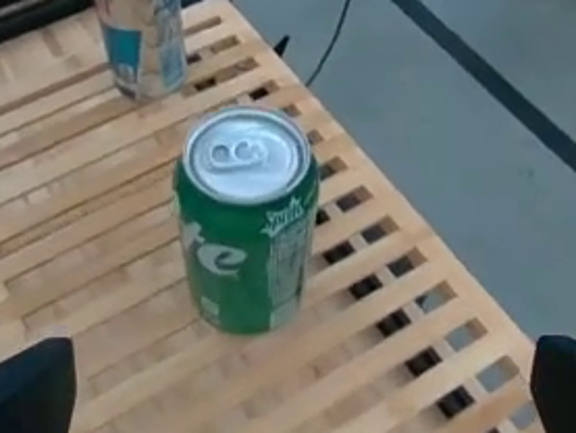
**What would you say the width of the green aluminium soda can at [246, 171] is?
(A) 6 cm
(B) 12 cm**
(A) 6 cm

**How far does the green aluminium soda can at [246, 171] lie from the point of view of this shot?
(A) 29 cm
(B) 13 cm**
(A) 29 cm

